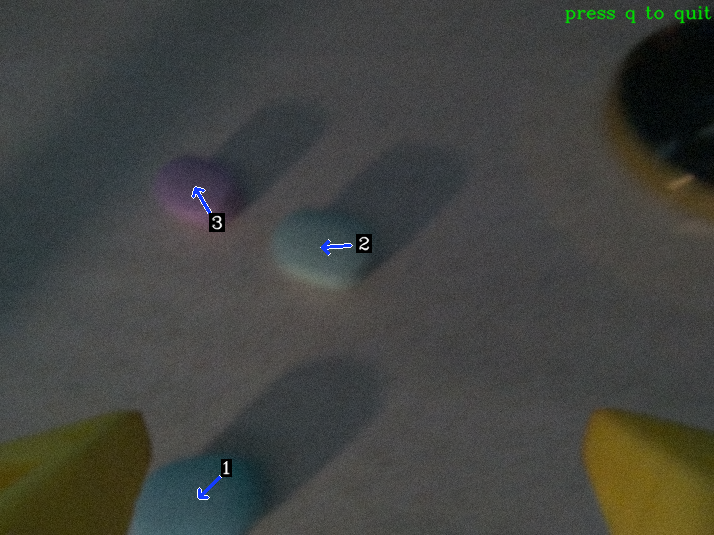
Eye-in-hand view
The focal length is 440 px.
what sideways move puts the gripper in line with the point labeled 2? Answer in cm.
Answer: Left by 2.2 centimeters
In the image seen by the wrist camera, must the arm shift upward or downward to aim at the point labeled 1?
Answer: Down
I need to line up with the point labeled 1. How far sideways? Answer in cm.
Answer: Left by 7.4 centimeters
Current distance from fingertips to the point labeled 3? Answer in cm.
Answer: 23.1 centimeters
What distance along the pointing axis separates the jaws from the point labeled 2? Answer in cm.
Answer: 15.8 centimeters
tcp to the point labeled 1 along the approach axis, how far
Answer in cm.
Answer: 6.3 centimeters
